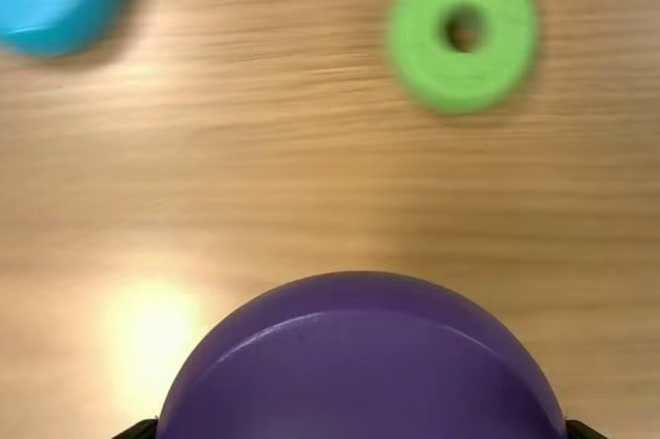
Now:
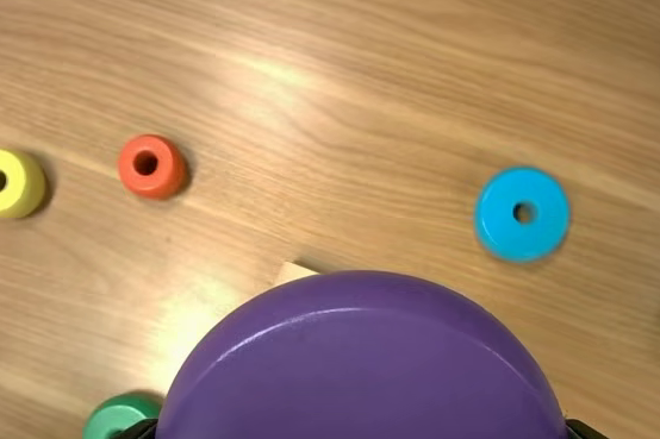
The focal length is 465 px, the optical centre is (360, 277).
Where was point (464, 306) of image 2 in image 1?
on the gripper
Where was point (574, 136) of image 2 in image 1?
out of view
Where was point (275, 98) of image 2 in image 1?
out of view
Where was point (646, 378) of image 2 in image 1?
[364, 162]
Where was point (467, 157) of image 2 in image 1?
out of view
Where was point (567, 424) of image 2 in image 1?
on the gripper
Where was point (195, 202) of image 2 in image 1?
out of view
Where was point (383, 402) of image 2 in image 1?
moved
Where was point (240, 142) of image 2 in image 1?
out of view
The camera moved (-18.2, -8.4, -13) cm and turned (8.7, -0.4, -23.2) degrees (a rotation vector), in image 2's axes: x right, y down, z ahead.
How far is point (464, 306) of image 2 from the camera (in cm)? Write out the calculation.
In image 1: it moves with the camera, so can't triangulate
Depth by eye ≈ 8.1 cm
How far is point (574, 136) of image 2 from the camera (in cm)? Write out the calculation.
In image 1: out of view, so can't triangulate
Depth by eye ≈ 32.2 cm
